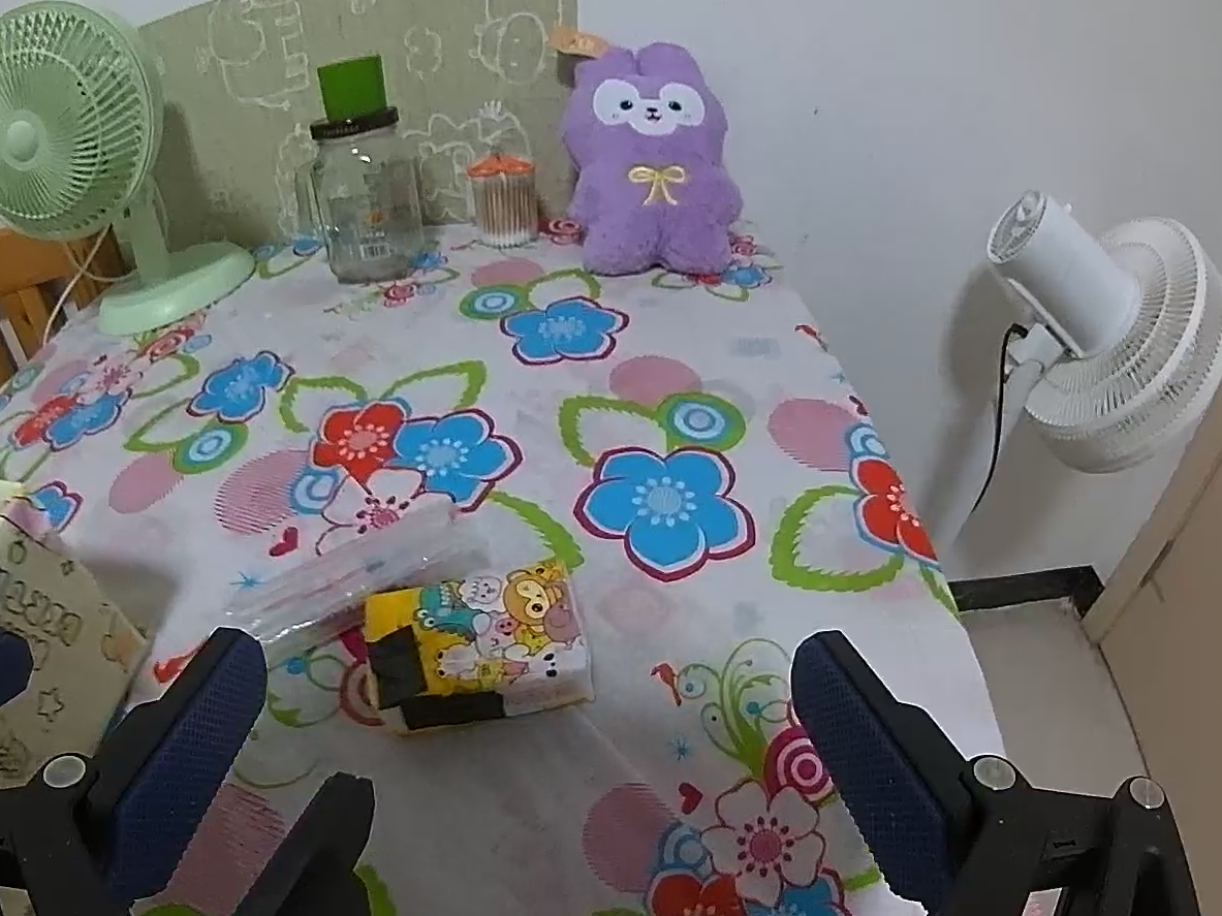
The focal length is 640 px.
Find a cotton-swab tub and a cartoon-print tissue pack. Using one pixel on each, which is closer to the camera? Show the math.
Cotton-swab tub: at (504, 202), depth: about 52.3 cm
Cartoon-print tissue pack: at (481, 646), depth: about 20.8 cm
Comparison: 20.8 < 52.3
Closer: cartoon-print tissue pack
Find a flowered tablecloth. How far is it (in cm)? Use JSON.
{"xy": [533, 791], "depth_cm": 18.8}
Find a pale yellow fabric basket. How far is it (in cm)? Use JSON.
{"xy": [37, 626], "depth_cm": 17.1}
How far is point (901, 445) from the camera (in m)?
0.753
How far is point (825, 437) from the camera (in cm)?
31.6
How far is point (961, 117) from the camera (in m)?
0.482
